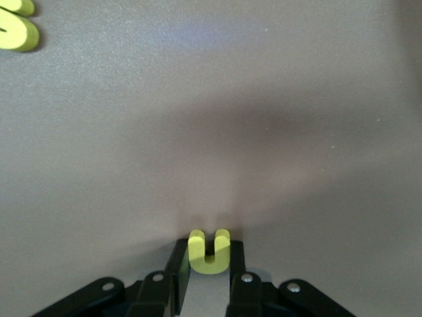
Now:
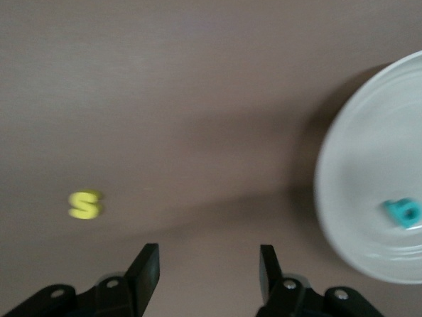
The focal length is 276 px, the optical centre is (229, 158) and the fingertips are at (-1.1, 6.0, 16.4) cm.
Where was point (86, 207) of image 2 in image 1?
[7, 23]
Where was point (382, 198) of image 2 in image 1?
out of view
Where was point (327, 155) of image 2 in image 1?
out of view
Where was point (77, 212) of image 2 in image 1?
out of view
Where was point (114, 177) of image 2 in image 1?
out of view
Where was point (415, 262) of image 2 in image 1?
out of view
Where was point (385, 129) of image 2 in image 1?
out of view
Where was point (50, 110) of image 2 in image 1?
out of view
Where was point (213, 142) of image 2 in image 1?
out of view
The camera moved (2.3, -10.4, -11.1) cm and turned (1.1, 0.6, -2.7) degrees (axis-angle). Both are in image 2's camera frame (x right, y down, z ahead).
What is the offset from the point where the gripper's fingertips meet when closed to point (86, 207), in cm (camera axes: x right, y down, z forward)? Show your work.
Match in image 1: (7, 23)
Lens distortion: small
Without the rotation = (7, 23) rotated by (-1.1, -0.6, 2.7) degrees = (11, 18)
Shift in y = 18 - 207 = -189 px
Pixels from centre = 18 - 158 = -140 px
Depth = (focal length × move down - pixels from centre × move ahead) / shift = (276 × (-10.4) - (-140) × (-11.1)) / (-189) = (-2870.4 - 1554) / (-189) = -4424.4 / (-189) = 23.4 cm
Right of the camera ≈ -12.2 cm
Down from the camera ≈ 4.3 cm
Offset = (right, down, depth) - fingertips = (-12.2, 4.3, 23.4) - (-1.1, 6.0, 16.4) = (-11.1, -1.7, 7.0) cm
Would the fingertips close on that exact spot? no
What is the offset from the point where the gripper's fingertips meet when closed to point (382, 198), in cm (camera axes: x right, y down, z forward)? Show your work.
Match in image 1: out of view, so can't triangulate
Estimated depth ≈ 24.2 cm
Right of the camera ≈ 13.6 cm
Down from the camera ≈ 3.6 cm
Offset = (right, down, depth) - fingertips = (13.6, 3.6, 24.2) - (-1.1, 6.0, 16.4) = (14.7, -2.4, 7.8) cm
Would the fingertips close on that exact spot? no
